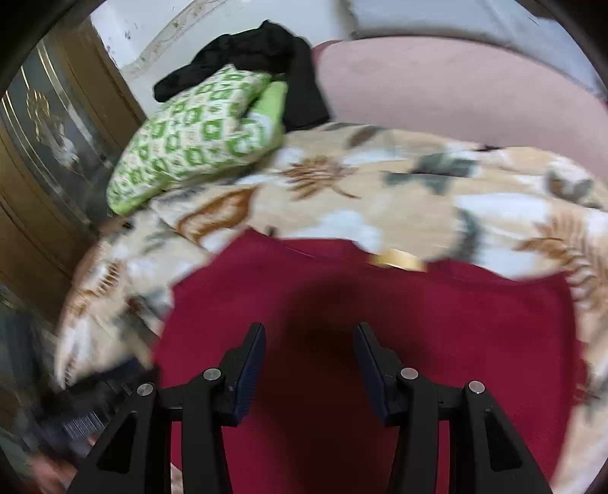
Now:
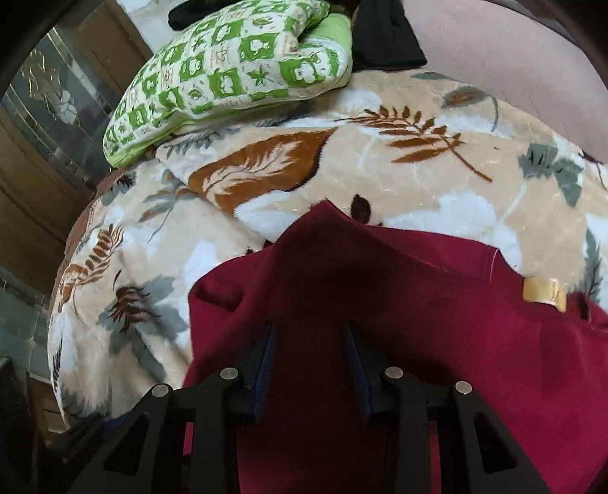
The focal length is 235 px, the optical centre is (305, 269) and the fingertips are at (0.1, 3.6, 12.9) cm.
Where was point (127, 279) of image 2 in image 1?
[134, 292]
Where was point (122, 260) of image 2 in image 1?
[129, 280]
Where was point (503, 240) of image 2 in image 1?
[365, 235]
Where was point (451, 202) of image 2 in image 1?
[330, 219]
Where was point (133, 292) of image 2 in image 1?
[139, 298]
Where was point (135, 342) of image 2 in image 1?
[141, 330]
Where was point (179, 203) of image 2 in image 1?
[169, 241]
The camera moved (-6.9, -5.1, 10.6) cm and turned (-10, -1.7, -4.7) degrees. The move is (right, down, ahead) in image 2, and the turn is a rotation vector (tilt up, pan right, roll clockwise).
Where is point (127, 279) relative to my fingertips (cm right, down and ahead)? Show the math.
In image 1: (134, 292)
Lens distortion: large, but it mostly cancels out here
With the camera's turn undone = (134, 292) rotated by (10, 1.7, 4.7) degrees = (144, 237)
Shift in y = 237 − 279 = -42 px
Pixels from centre = 237 − 269 = -32 px
Depth = (focal length × move down − pixels from centre × move ahead) / shift = (235 × (-5.1) − (-32) × 10.6) / (-42) = (-1198.5 − (-339.2)) / (-42) = -859.3 / (-42) = 20.5 cm
Right of the camera ≈ -19.8 cm
Down from the camera ≈ 1.1 cm
Offset = (right, down, depth) − fingertips = (-19.8, 1.1, 20.5) − (0.1, 3.6, 12.9) = (-19.9, -2.5, 7.6) cm
Between the fingers? no
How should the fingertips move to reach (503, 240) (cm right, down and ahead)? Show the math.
In image 1: (365, 235)
Lens distortion: too large to triangulate
Depth by eye ≈ 12.4 cm
Right of the camera ≈ 14.3 cm
Down from the camera ≈ -2.1 cm
Offset = (right, down, depth) − fingertips = (14.3, -2.1, 12.4) − (0.1, 3.6, 12.9) = (14.2, -5.7, -0.5) cm
Between the fingers? no
